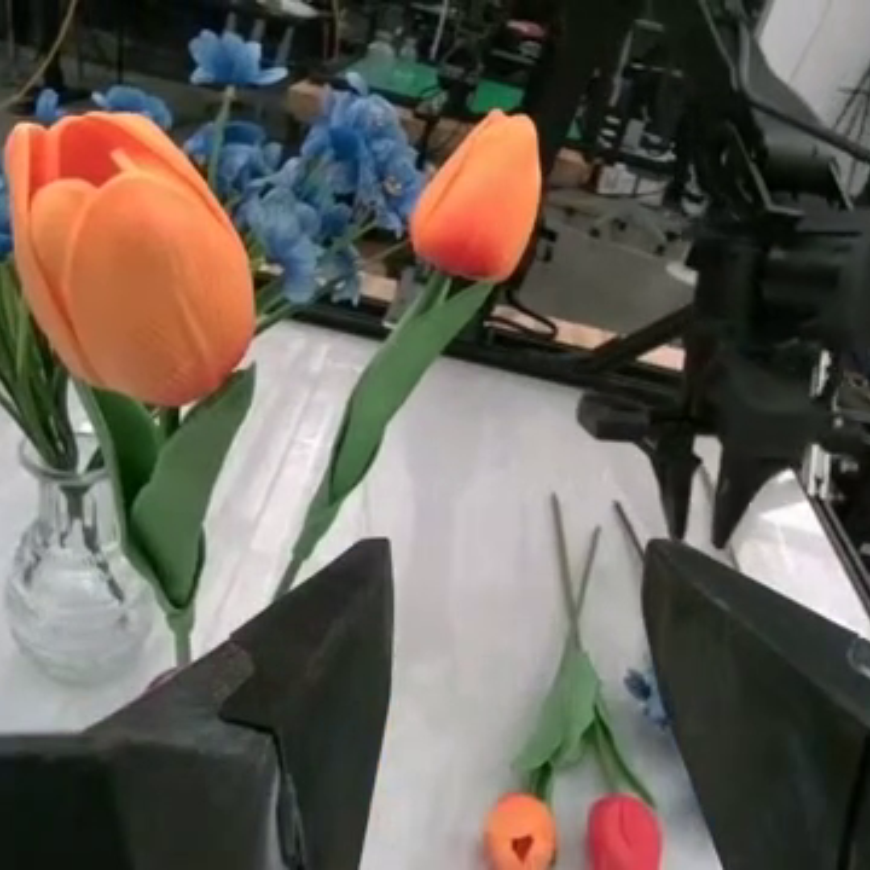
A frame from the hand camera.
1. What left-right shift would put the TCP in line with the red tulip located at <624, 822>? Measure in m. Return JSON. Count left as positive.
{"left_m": -0.077}
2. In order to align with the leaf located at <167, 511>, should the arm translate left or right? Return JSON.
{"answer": "left"}
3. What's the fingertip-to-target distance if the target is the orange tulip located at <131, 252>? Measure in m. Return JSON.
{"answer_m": 0.069}
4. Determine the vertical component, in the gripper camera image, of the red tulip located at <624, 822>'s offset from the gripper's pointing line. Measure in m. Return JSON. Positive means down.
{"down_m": 0.253}
